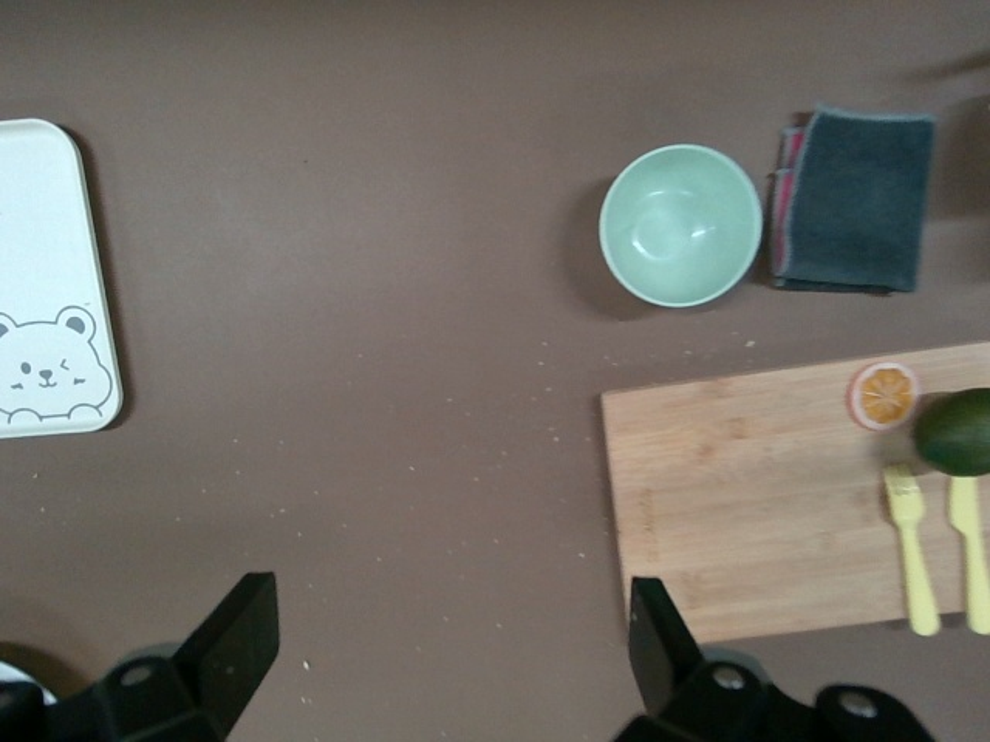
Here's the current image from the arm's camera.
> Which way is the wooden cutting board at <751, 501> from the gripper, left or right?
Pretty sure it's right.
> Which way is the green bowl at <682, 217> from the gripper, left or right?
Pretty sure it's right.
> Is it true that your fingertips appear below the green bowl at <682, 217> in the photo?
Yes.
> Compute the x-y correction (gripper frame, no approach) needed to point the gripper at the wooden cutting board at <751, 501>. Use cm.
Move 23.2 cm to the right and 9.1 cm down.
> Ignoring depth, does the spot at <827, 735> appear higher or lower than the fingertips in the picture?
In the picture, the spot at <827, 735> appears lower than the fingertips.
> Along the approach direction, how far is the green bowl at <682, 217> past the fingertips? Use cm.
It's 34.0 cm.
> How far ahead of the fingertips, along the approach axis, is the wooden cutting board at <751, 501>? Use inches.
13.4 in ahead.
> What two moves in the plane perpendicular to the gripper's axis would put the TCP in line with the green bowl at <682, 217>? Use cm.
In the gripper's frame, pointing the fingers straight at the green bowl at <682, 217> calls for a shift of 16.4 cm to the right and 14.9 cm up.
